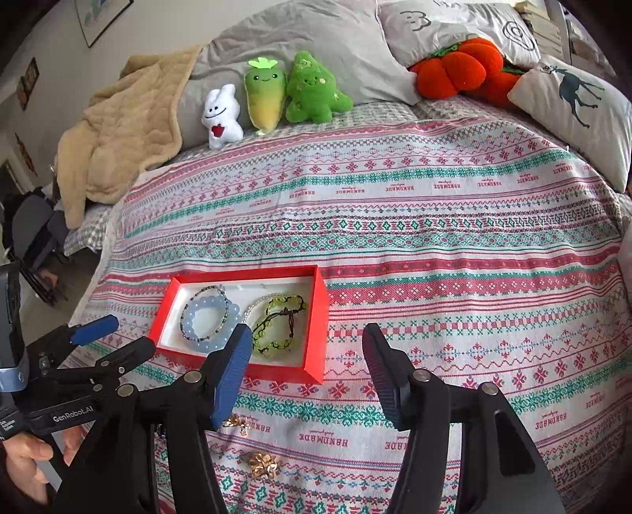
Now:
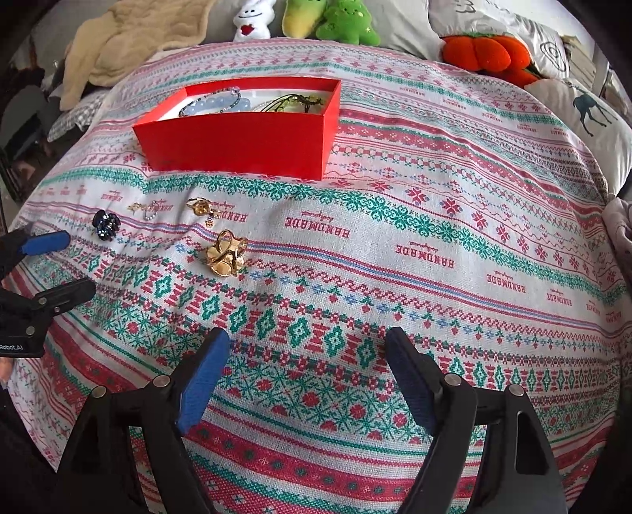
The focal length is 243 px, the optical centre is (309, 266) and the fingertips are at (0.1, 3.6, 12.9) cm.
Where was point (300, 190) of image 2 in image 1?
[304, 410]
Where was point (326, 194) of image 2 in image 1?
[325, 414]
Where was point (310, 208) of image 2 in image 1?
[315, 427]
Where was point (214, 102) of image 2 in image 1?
[207, 303]
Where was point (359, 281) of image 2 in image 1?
[357, 473]
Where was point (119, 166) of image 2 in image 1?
[148, 363]
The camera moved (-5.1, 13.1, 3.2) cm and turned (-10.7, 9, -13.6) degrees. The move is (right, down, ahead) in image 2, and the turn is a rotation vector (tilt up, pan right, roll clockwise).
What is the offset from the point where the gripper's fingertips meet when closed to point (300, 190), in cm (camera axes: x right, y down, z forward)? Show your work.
Match in image 1: (304, 410)
Lens distortion: too large to triangulate
Depth ≈ 16.2 cm
Right of the camera ≈ -0.6 cm
Down from the camera ≈ -5.3 cm
From the fingertips = (right, down, depth) − fingertips = (-0.6, -5.3, 16.2) − (0.1, 3.6, 12.9) = (-0.7, -8.9, 3.3) cm
Would closing now pinch that exact spot? no
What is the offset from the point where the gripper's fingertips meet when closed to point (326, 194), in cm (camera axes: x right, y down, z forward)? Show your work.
Match in image 1: (325, 414)
Lens distortion: too large to triangulate
Depth ≈ 15.7 cm
Right of the camera = (x − centre x) × depth ÷ focal length = (326 − 309) × 15.7 ÷ 243 = 1.1 cm
Down from the camera = (y − centre y) × depth ÷ focal length = (194 − 266) × 15.7 ÷ 243 = -4.7 cm
From the fingertips = (right, down, depth) − fingertips = (1.1, -4.7, 15.7) − (0.1, 3.6, 12.9) = (1.0, -8.3, 2.8) cm
Would closing now pinch that exact spot? no
